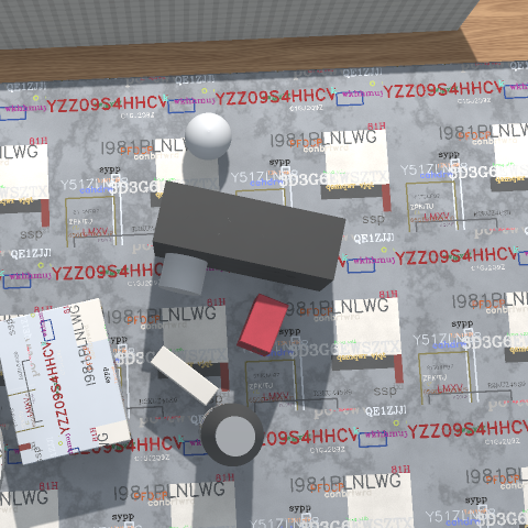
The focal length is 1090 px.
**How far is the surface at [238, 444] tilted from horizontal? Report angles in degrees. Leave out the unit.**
0

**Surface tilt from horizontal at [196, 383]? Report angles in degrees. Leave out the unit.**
0

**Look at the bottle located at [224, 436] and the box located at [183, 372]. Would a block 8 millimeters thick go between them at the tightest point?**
No.

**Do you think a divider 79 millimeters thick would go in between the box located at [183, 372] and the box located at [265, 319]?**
No.

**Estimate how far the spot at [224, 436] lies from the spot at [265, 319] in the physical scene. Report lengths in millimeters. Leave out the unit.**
135

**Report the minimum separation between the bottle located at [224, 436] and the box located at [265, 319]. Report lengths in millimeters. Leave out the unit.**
50

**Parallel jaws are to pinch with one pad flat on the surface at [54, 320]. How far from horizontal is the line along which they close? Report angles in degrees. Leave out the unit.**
90

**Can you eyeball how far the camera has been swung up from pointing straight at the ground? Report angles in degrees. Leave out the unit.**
9

